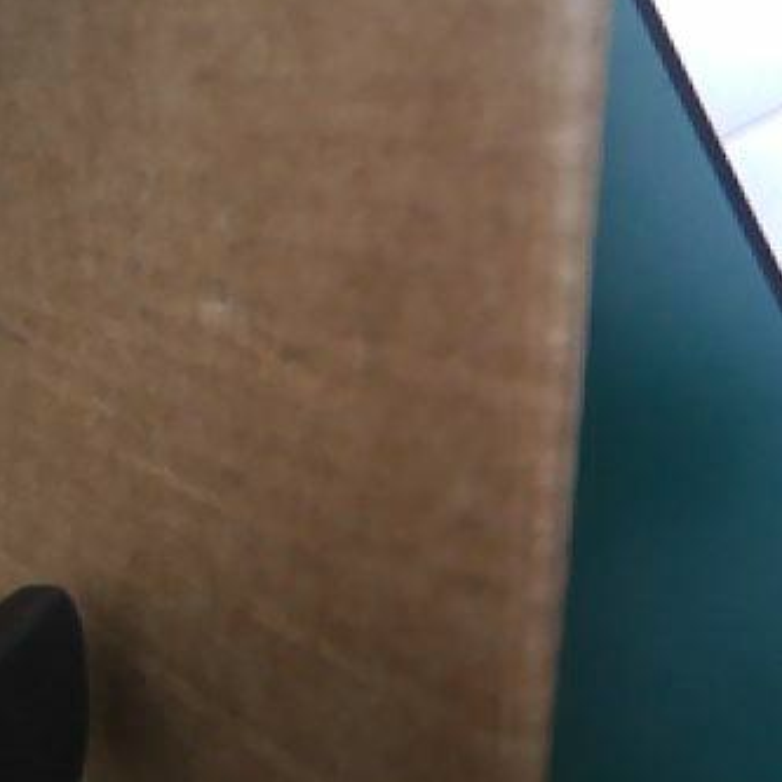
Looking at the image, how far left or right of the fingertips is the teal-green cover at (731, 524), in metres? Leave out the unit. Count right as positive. +0.046
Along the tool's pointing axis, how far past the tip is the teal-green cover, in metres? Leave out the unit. 0.068
